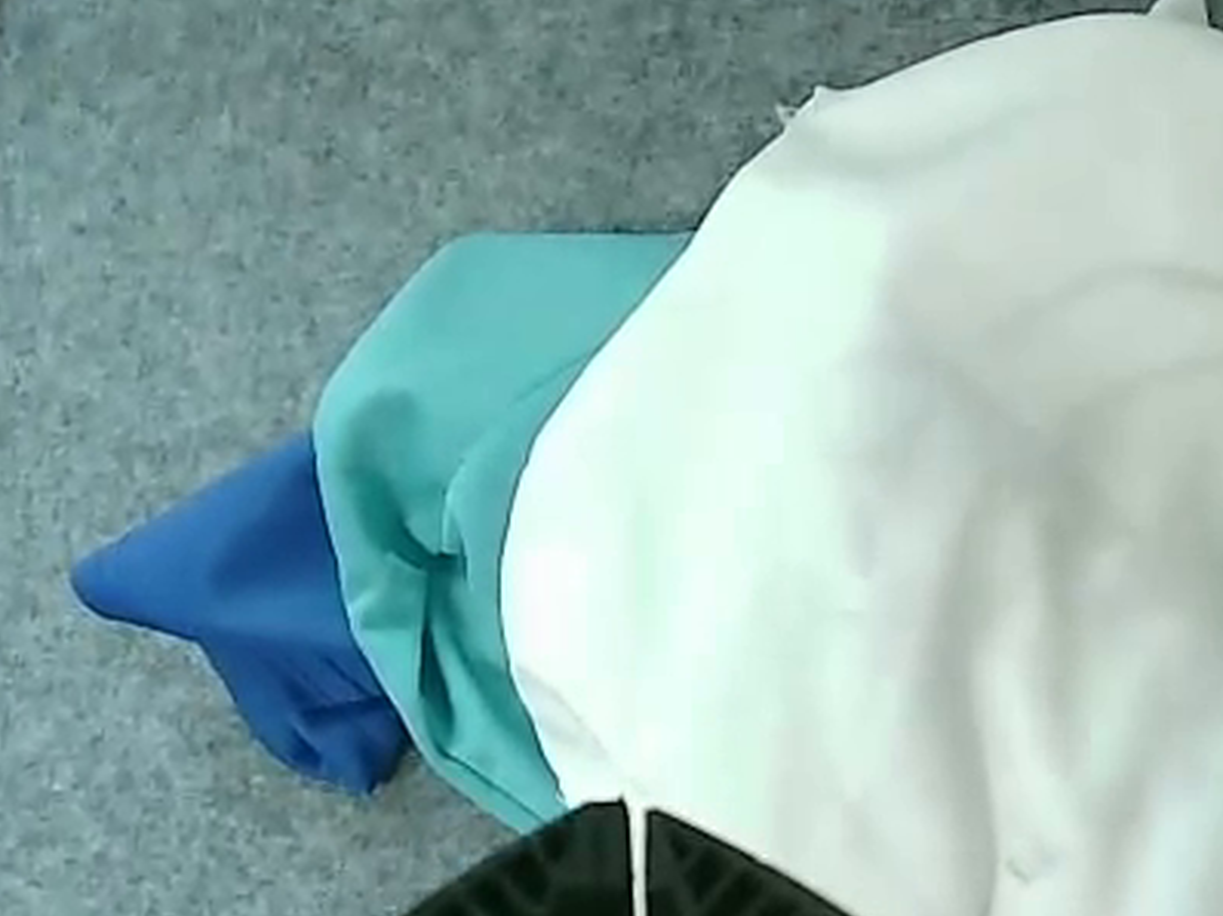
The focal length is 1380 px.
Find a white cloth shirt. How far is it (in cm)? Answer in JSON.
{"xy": [1107, 434], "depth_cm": 23.6}
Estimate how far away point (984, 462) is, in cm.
23.3
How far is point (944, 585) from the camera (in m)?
0.231
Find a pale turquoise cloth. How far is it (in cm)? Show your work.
Location: (431, 413)
Edge pixels: (412, 729), (521, 234)
Apparent size = √((521 − 412)² + (729 − 234)²) = 507 px
Physical size ≈ 11.1 cm
Distance = focal length × physical size / apparent size = 1380 × 11.1 / 507 = 30.2 cm
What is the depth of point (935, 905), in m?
0.237
